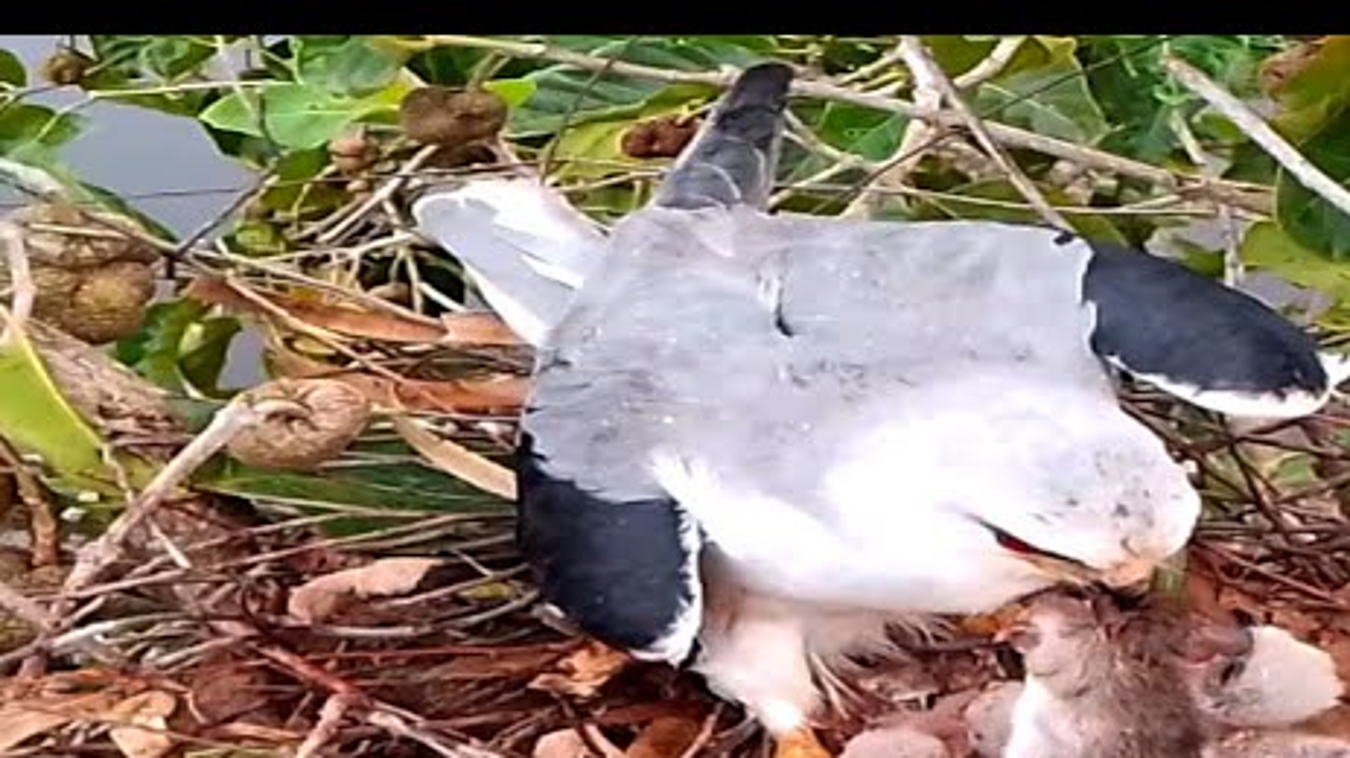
distance from the white and gray bird at pixel (835,415) to the dead brown leaf at pixel (354,316): 12.3cm
